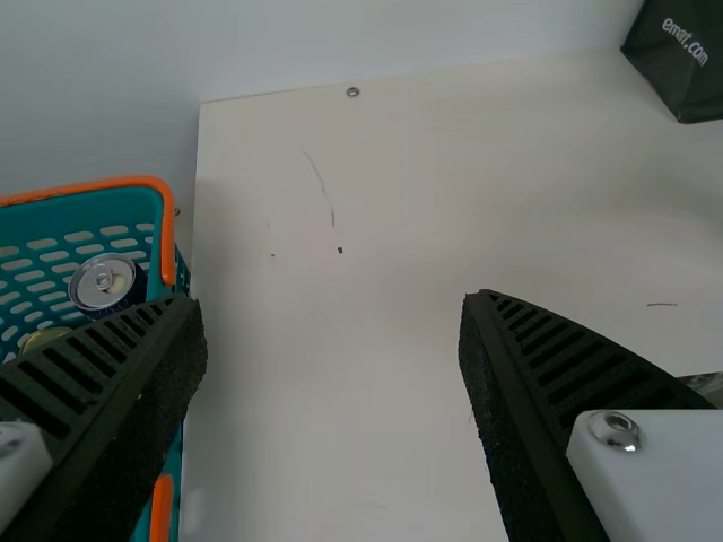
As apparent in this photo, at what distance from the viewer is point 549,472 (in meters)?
0.07

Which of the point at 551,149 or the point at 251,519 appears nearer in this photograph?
the point at 251,519

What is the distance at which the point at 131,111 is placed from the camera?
0.48 meters

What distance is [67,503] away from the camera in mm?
60

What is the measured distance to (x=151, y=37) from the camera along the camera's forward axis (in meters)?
0.42

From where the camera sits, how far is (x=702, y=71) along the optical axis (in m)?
0.41

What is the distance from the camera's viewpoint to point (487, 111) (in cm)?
46.1

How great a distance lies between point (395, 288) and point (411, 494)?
0.491ft

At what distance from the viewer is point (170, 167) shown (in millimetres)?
558

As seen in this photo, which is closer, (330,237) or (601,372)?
(601,372)

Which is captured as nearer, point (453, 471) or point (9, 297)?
point (453, 471)

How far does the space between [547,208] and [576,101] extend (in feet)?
0.51

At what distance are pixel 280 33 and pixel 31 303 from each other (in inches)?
15.11

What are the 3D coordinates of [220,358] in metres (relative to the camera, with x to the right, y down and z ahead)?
(-0.107, 0.072, 0.335)

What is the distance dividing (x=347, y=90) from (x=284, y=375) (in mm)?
321

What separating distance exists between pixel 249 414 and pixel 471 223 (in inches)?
9.46

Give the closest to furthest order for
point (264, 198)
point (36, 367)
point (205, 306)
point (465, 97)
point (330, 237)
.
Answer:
point (36, 367), point (205, 306), point (330, 237), point (264, 198), point (465, 97)

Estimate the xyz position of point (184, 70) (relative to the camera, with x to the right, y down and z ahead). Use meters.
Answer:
(-0.185, -0.202, 0.457)

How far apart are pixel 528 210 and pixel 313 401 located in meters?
0.25

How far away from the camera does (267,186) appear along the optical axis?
422 millimetres

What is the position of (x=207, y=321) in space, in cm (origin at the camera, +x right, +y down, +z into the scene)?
(-12.4, 4.6, 35.3)

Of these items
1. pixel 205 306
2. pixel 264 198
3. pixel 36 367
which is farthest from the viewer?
pixel 264 198

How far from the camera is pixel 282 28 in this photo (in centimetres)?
43.6
